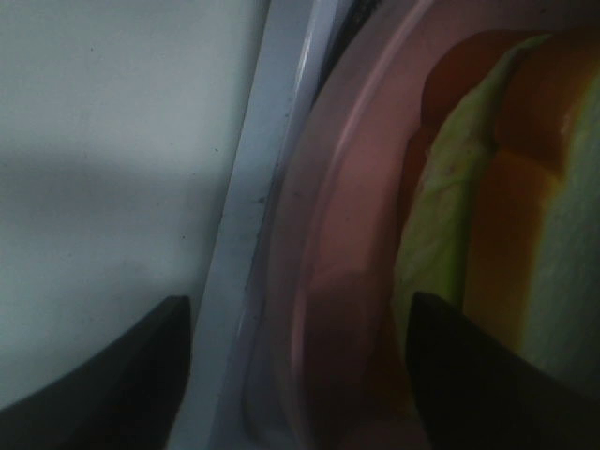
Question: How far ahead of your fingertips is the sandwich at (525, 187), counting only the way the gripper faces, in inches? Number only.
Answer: 1.1

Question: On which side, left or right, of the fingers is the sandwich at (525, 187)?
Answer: right

